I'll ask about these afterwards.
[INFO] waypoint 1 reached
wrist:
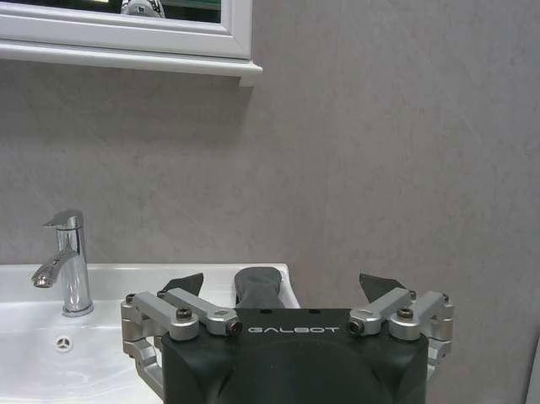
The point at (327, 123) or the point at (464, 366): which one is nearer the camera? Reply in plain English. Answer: Of the two, the point at (327, 123) and the point at (464, 366), the one nearest the camera is the point at (327, 123).
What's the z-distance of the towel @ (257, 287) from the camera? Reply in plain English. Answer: The range from the camera to the towel @ (257, 287) is 59.7 cm.
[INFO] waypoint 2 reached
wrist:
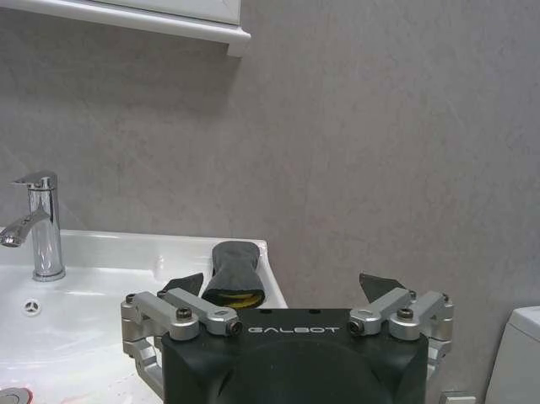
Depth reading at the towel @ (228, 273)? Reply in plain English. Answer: From the viewpoint of this photo, the towel @ (228, 273) is 55.9 cm away.
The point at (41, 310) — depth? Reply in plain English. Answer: Seen from the camera, the point at (41, 310) lies at a depth of 52.8 cm.
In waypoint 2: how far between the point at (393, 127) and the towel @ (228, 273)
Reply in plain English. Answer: A straight line from the point at (393, 127) to the towel @ (228, 273) would be 45.7 cm long.
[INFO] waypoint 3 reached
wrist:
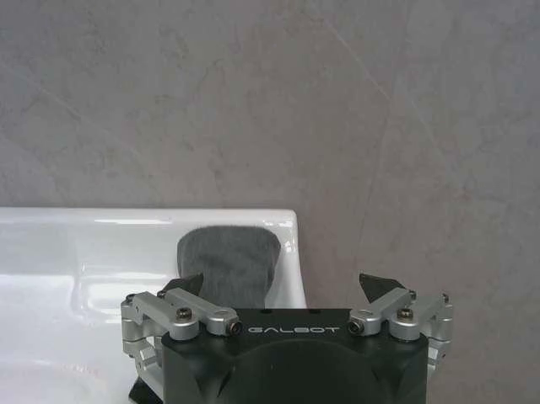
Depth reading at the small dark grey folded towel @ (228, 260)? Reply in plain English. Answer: The distance between the lens and the small dark grey folded towel @ (228, 260) is 26.5 cm.
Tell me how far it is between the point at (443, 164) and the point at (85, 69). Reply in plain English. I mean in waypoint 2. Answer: Measured point to point, the point at (443, 164) and the point at (85, 69) are 74.9 cm apart.
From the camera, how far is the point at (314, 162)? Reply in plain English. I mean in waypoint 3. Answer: The point at (314, 162) lies at roughly 31.3 cm from the camera.
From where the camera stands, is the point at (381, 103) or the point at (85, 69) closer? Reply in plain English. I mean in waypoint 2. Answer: Between the point at (381, 103) and the point at (85, 69), the one that comes first in depth is the point at (85, 69).
